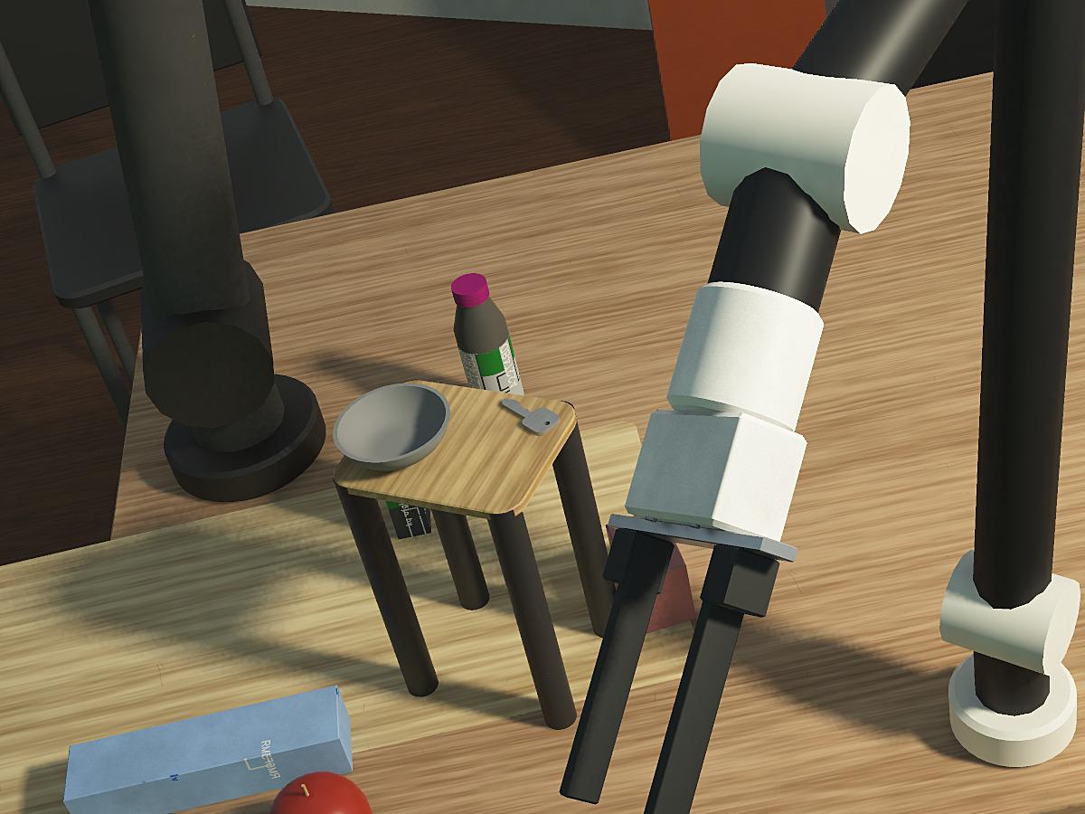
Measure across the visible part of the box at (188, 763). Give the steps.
True size ≈ 20.5 cm
Endpoints: (64, 792), (350, 727)
Apparent size = √((350 - 64)² + (792 - 727)²) = 293 px
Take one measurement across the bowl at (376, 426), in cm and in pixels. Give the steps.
True size ≈ 7.6 cm
Endpoints: (334, 426), (447, 426)
Apparent size = 447 - 334 = 113 px
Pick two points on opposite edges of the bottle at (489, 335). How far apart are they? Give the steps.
True size ≈ 4.3 cm
Endpoints: (458, 344), (507, 331)
Apparent size = √((507 - 458)² + (344 - 331)²) = 51 px
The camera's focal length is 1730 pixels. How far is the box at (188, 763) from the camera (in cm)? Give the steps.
Depth = focal length × true size / apparent size = 1730 × 20.5 / 293 = 121.0 cm
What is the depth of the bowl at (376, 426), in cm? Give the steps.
Depth = focal length × true size / apparent size = 1730 × 7.6 / 113 = 116.4 cm
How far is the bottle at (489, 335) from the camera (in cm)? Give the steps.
Depth = focal length × true size / apparent size = 1730 × 4.3 / 51 = 145.9 cm
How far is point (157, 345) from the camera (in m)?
1.390
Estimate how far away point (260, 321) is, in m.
1.438
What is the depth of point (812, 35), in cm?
299.7
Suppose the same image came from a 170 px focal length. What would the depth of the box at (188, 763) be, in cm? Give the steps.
Depth = focal length × true size / apparent size = 170 × 20.5 / 293 = 11.9 cm
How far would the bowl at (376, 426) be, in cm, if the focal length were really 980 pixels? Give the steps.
Depth = focal length × true size / apparent size = 980 × 7.6 / 113 = 65.9 cm
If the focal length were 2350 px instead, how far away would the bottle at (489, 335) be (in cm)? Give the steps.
Depth = focal length × true size / apparent size = 2350 × 4.3 / 51 = 198.1 cm
